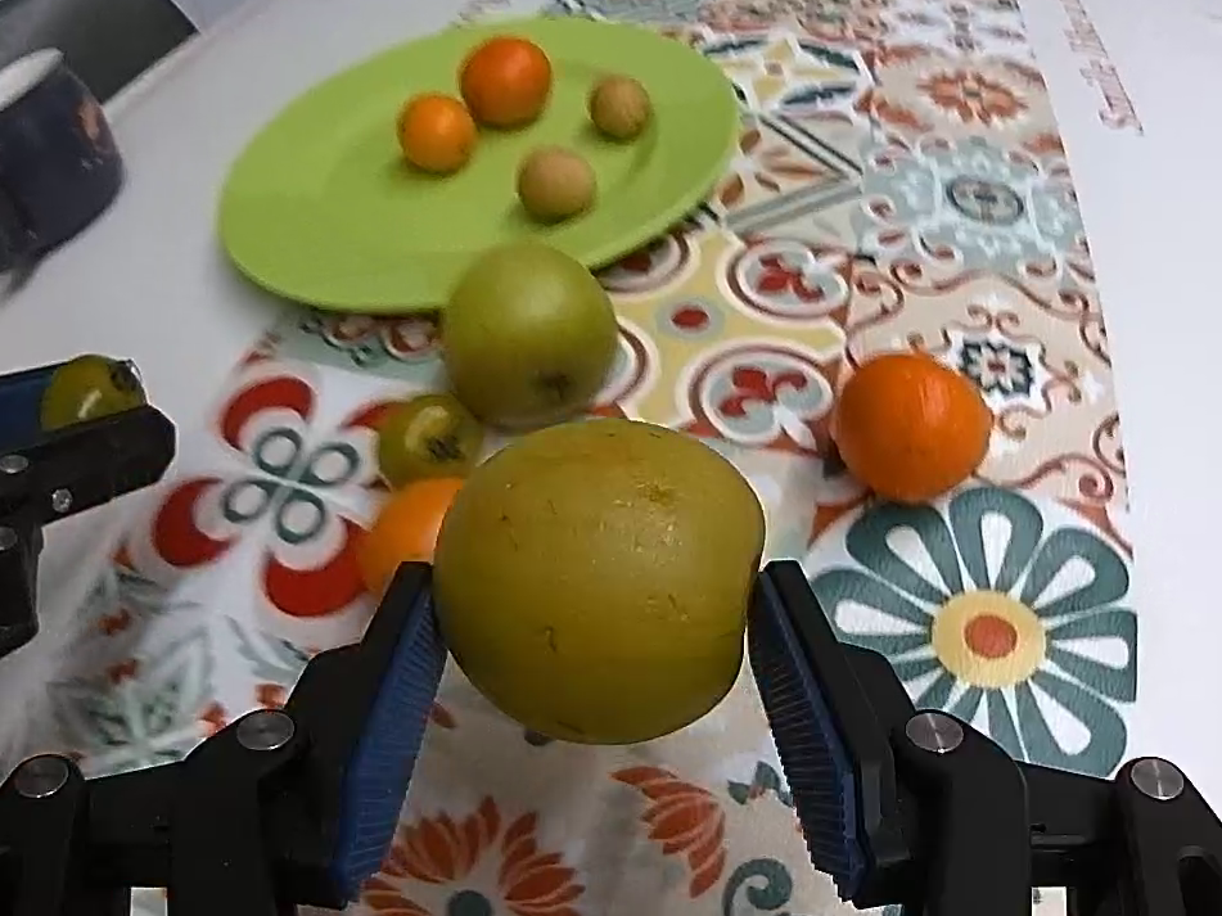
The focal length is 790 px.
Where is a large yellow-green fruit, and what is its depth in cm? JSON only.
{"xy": [596, 558], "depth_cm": 9.8}
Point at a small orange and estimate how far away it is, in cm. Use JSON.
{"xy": [910, 418], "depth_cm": 17.3}
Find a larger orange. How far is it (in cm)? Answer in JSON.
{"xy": [404, 535], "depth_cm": 17.4}
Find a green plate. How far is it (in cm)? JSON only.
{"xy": [325, 216], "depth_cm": 30.6}
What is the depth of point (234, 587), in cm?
19.9
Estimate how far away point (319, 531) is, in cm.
21.0
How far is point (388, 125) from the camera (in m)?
0.351
